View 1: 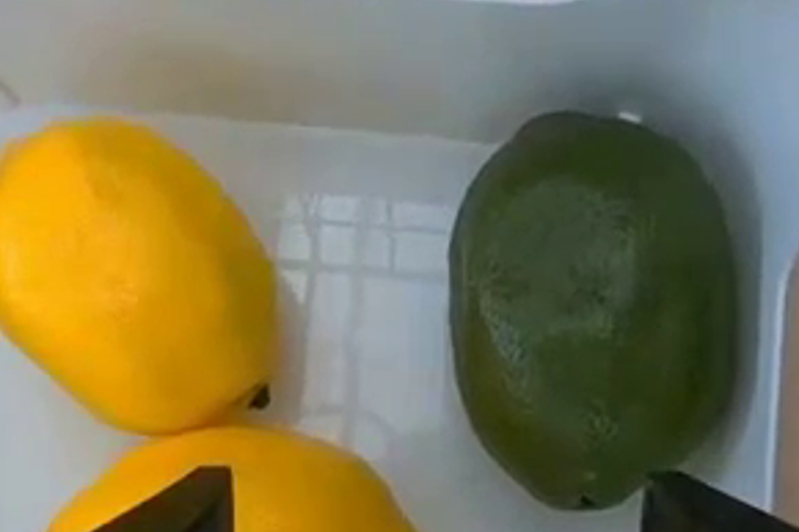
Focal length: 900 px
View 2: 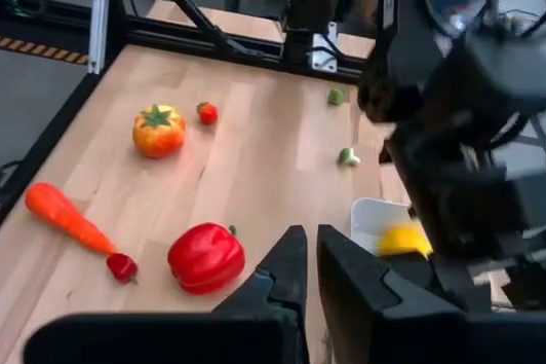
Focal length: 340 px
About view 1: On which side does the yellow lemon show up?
Left

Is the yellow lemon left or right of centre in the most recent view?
Right

